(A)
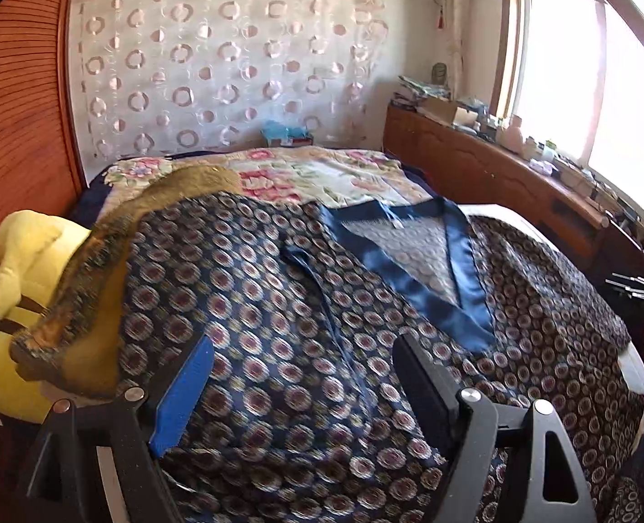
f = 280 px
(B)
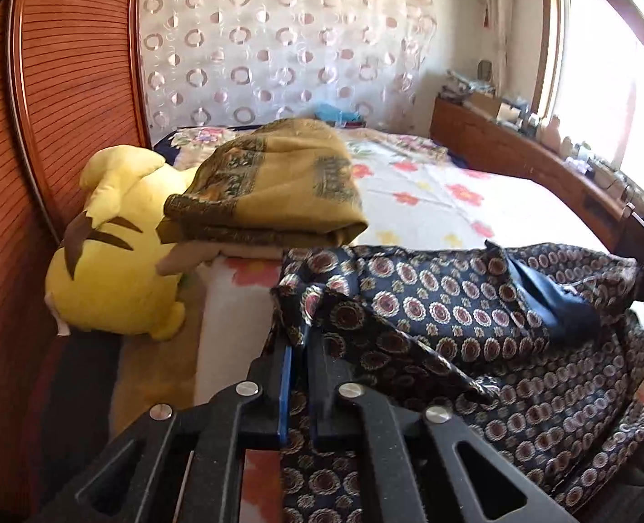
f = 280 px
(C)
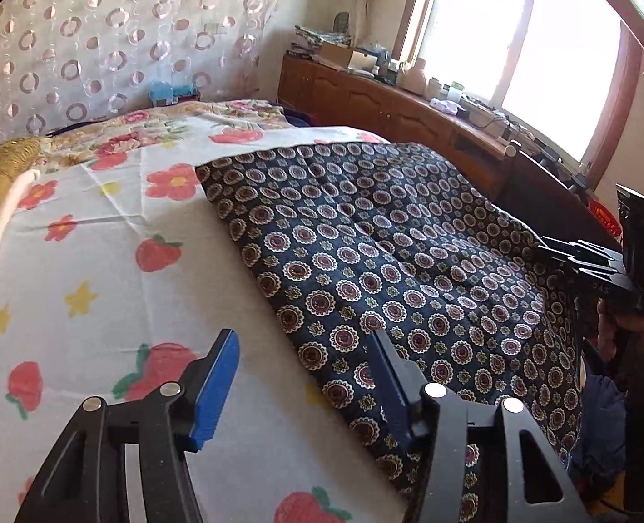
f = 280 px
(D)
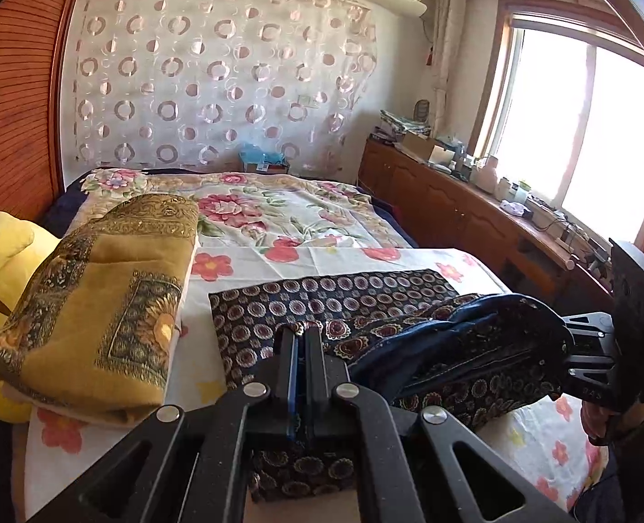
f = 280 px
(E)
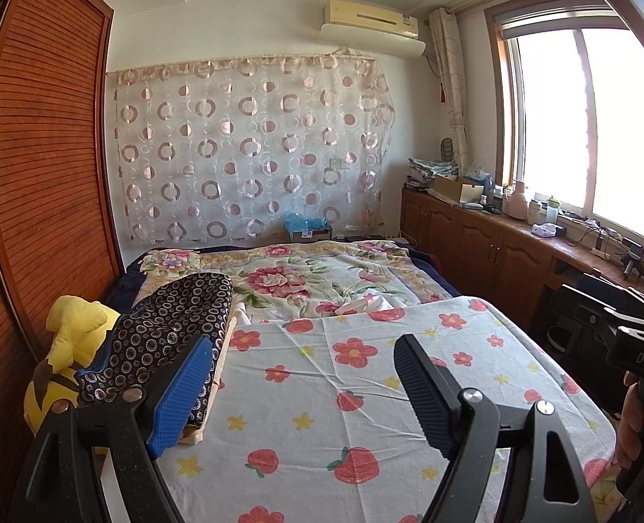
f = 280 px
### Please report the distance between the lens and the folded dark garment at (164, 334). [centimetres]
Approximately 31.9 centimeters.

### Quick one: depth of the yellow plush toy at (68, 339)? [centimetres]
Roughly 37.4 centimeters from the viewpoint.

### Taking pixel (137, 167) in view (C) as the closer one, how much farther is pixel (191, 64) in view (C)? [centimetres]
Just about 118.5 centimeters.

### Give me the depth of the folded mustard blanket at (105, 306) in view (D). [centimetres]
Maybe 16.7 centimeters.

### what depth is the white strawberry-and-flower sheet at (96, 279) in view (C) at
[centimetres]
Looks like 14.3 centimeters.

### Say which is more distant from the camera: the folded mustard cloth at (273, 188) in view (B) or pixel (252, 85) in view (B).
Looks like pixel (252, 85) in view (B).

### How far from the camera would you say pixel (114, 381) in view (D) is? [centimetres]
12.7 centimeters or so.

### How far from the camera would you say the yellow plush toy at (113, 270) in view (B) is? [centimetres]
Estimated at 32.1 centimeters.

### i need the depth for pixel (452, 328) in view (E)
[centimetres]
That's 47.0 centimeters.

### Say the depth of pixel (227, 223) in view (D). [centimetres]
It's about 93.2 centimeters away.

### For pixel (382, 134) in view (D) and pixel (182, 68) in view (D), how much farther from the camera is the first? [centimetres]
by 71.4 centimeters

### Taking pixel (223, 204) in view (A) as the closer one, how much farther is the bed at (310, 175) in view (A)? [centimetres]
About 89.9 centimeters further away.

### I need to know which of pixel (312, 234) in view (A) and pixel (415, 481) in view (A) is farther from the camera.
The farther one is pixel (312, 234) in view (A).

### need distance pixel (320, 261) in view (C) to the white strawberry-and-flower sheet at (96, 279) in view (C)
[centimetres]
Around 15.4 centimeters.

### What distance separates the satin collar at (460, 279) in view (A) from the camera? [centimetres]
The depth is 28.5 centimeters.

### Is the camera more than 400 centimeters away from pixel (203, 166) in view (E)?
no

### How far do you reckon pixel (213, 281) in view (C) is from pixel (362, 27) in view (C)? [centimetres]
About 224.1 centimeters apart.

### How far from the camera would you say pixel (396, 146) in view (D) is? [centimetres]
Roughly 196.0 centimeters from the viewpoint.

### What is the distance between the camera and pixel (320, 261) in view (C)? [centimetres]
17.3 centimeters from the camera.

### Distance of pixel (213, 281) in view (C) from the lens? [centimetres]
Somewhere near 17.0 centimeters.

